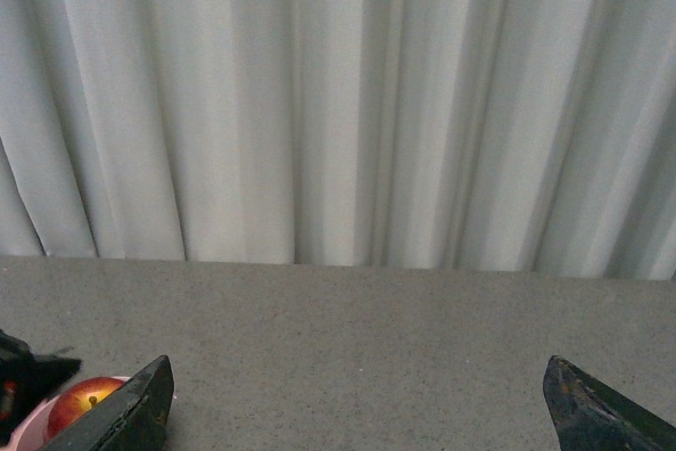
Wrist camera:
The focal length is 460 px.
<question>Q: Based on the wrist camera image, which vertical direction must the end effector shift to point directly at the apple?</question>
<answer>down</answer>
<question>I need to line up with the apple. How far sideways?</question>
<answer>19.9 centimetres to the left</answer>
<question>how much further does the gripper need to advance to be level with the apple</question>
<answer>20.0 centimetres</answer>
